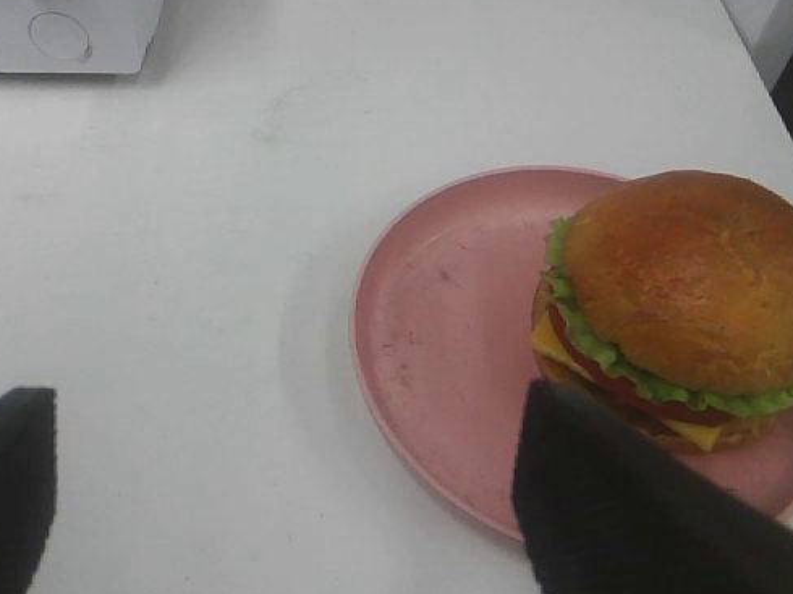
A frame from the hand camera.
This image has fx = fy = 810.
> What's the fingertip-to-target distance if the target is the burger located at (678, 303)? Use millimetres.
236 mm
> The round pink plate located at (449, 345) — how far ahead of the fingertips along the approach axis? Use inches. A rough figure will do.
10 in
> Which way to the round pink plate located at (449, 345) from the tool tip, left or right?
right
